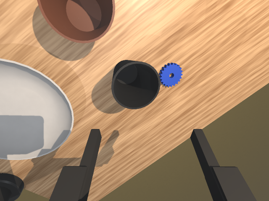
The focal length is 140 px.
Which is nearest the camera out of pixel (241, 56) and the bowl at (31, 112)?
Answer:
The bowl at (31, 112).
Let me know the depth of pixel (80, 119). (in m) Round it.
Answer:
0.31 meters.
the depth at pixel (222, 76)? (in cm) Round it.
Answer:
35 centimeters.
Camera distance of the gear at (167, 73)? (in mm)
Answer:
296 millimeters.
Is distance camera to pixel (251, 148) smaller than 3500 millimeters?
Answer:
Yes.
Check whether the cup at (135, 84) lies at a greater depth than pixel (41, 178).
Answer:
No.
